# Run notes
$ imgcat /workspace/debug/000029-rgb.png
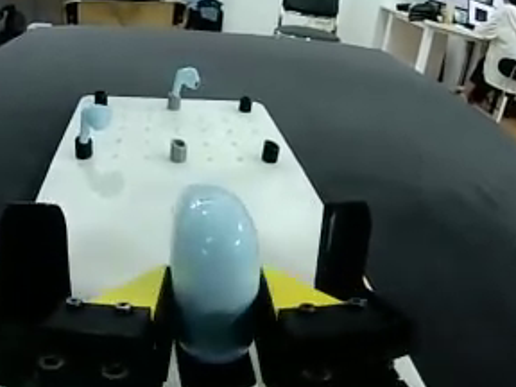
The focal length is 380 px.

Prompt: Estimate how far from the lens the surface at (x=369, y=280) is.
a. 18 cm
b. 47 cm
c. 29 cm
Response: a

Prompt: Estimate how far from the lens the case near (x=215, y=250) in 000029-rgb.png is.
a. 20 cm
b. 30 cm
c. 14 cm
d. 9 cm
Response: d

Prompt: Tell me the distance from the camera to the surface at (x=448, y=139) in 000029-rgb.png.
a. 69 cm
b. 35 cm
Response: b

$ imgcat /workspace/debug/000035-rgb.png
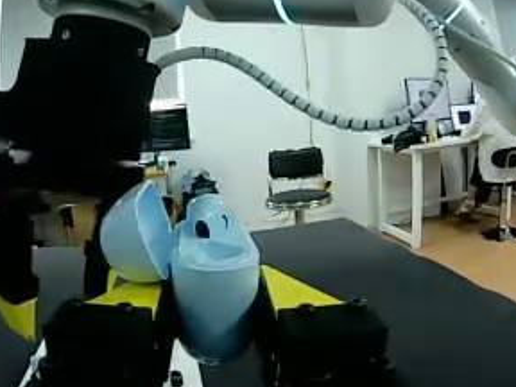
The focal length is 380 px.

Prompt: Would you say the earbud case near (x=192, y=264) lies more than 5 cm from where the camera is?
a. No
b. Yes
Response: b

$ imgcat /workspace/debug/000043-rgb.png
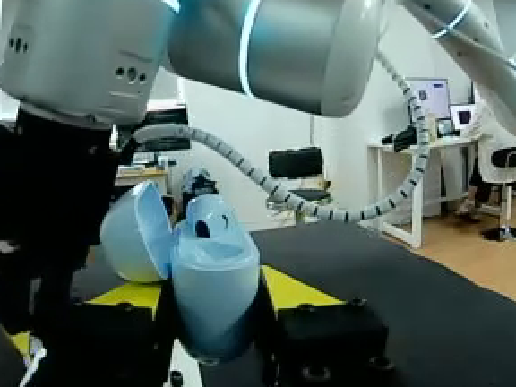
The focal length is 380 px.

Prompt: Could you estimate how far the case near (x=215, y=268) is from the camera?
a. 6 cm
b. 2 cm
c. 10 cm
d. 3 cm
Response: c

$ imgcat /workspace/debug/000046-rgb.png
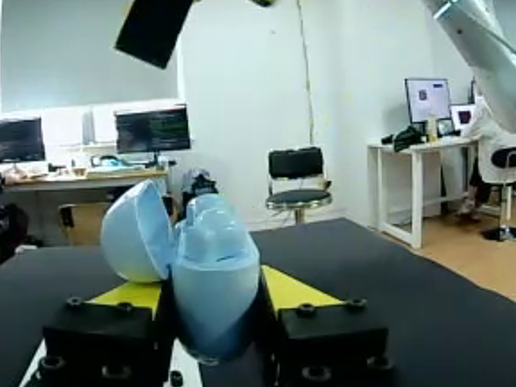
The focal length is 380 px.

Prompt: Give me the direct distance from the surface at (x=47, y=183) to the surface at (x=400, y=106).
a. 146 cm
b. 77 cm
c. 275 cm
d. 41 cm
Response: c

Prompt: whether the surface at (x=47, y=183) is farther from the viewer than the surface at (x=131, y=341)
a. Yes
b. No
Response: a

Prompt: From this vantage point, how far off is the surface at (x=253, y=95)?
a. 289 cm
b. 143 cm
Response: a

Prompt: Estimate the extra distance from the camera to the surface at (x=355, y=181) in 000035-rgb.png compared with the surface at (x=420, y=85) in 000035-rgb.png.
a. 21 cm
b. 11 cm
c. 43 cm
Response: c

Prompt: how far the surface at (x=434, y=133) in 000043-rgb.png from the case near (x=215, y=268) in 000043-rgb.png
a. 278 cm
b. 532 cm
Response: a

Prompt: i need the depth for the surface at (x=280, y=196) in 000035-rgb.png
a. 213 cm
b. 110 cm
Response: a

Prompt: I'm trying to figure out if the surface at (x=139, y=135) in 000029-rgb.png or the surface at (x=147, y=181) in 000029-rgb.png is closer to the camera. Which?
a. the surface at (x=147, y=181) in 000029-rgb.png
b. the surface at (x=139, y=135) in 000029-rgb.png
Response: a

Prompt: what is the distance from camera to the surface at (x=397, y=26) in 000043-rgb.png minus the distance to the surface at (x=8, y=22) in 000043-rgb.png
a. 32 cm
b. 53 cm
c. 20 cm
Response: b

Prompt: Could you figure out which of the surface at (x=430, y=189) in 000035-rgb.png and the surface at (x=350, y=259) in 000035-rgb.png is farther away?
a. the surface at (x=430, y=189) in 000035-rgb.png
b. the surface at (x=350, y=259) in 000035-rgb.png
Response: a

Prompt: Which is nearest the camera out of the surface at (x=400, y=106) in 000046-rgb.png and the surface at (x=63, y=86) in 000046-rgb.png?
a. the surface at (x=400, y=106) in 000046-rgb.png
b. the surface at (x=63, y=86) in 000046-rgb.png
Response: b

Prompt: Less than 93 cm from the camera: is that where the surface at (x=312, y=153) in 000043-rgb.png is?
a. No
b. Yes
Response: a

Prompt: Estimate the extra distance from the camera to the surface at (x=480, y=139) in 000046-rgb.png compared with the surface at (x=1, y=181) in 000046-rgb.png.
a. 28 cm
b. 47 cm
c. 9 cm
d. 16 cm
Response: b

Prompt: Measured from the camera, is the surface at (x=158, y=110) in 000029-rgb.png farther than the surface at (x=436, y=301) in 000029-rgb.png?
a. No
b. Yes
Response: b

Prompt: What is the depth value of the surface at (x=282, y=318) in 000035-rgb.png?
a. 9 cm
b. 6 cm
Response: a

